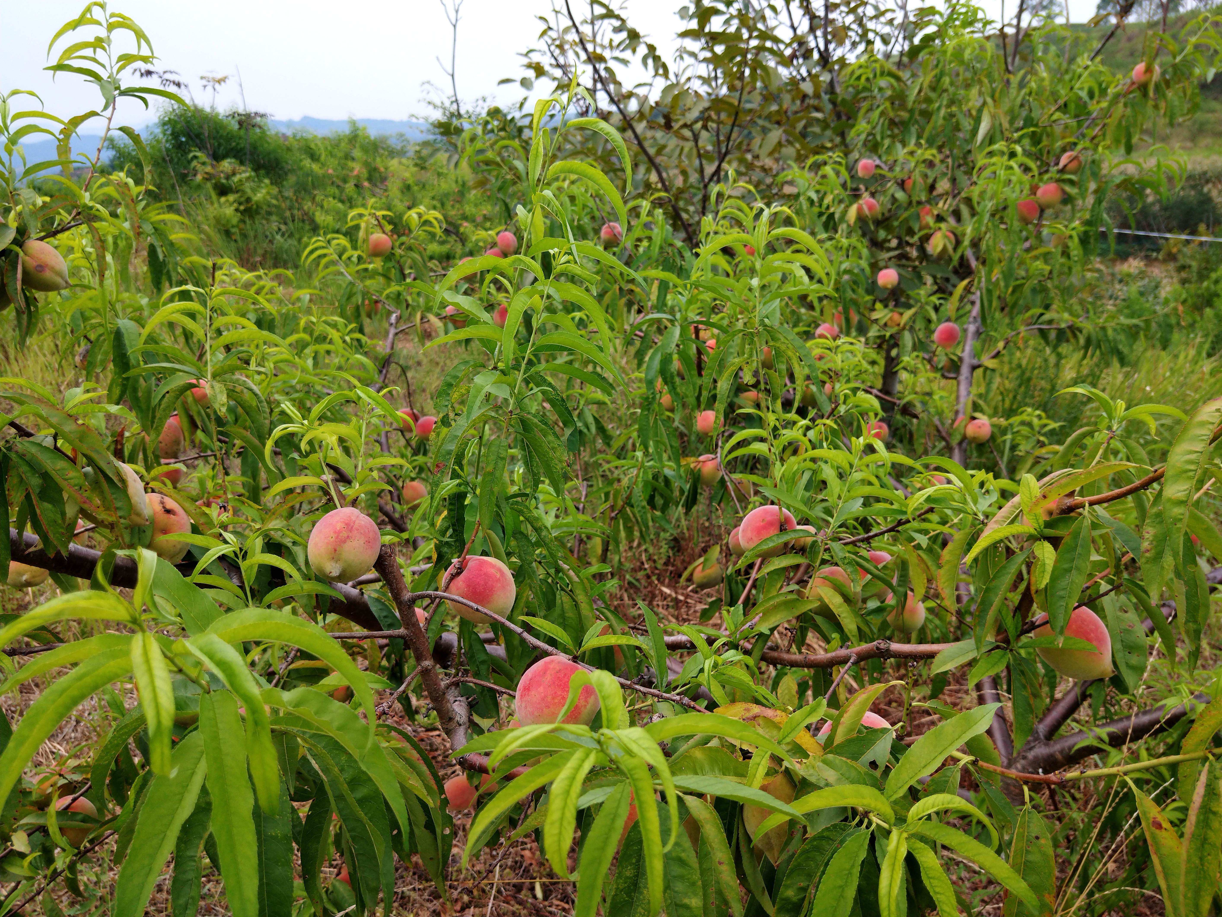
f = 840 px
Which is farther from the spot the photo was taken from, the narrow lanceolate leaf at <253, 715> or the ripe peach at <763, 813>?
the ripe peach
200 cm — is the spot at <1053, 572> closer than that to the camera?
yes
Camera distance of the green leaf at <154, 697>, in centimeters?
45.6 cm
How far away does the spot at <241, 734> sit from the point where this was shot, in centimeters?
51.4 cm
